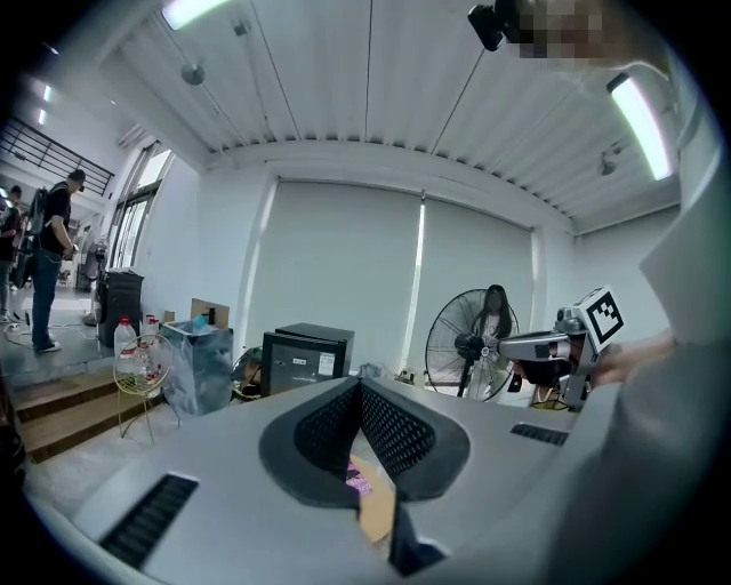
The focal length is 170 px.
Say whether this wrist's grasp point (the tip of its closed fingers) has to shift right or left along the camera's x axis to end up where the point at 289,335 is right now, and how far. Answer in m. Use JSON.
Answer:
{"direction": "left", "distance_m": 0.345}

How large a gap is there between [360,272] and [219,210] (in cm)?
178.7

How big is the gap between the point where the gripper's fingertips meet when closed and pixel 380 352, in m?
1.73

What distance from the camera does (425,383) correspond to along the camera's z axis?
61.74 inches

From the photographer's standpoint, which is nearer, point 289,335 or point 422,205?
point 289,335

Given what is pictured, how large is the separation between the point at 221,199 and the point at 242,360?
5.981 ft

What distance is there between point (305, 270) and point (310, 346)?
1.16 meters

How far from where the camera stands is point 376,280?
5.737 ft

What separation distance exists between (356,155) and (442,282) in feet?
5.33

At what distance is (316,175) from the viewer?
172.4 centimetres

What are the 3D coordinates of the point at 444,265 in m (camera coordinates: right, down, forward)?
(0.905, -0.296, 1.773)

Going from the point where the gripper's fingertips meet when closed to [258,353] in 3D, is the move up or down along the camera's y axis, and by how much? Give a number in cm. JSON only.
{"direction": "down", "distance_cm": 46.3}

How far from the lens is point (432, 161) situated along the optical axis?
1533 mm

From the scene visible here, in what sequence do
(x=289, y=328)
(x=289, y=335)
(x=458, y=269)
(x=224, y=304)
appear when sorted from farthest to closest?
1. (x=458, y=269)
2. (x=224, y=304)
3. (x=289, y=328)
4. (x=289, y=335)

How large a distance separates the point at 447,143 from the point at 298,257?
196.6 cm

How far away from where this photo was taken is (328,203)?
1.77 m

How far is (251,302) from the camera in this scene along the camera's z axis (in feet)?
5.50

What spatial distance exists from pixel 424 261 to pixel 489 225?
1.06 metres

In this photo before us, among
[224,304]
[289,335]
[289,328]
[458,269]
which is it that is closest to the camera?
[289,335]

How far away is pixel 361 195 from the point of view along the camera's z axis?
178.1 centimetres

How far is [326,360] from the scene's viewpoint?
74.2 centimetres

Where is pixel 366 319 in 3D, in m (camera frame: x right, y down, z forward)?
(0.038, 0.273, 1.736)

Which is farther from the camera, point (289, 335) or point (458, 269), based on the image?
point (458, 269)

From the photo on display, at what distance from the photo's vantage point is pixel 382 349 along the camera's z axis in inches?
68.34

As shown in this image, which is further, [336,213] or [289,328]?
[336,213]

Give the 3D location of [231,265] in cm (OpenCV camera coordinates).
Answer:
(-134.3, -27.7, 151.2)

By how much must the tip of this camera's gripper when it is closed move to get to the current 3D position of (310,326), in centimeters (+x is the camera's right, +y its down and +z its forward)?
(-34.1, 16.2, 95.3)
